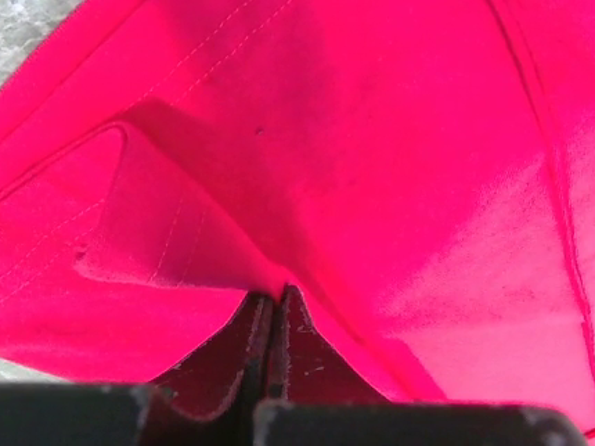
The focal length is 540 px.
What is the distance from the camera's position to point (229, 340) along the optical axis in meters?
0.101

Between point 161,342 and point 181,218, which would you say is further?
point 161,342

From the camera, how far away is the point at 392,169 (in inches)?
6.31

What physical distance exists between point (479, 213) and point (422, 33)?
74mm

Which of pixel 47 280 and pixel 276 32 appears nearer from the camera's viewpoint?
pixel 276 32

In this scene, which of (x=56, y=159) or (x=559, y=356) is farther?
(x=559, y=356)

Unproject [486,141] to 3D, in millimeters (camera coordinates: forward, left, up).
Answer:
(160, -56, 24)

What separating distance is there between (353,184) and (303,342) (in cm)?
7.2

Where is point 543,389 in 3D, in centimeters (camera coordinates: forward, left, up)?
(31.1, -14.3, -9.7)

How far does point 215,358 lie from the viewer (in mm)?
91

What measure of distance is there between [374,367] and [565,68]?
0.151 metres

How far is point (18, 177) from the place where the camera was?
0.136 metres

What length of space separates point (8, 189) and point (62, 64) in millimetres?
38

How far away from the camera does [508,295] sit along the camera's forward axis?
227mm

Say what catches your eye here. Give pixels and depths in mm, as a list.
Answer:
- cloth (318, 130): 145 mm

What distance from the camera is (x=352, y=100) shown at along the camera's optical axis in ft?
0.461

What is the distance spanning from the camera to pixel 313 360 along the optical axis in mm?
91

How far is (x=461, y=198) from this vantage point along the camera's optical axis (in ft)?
0.576
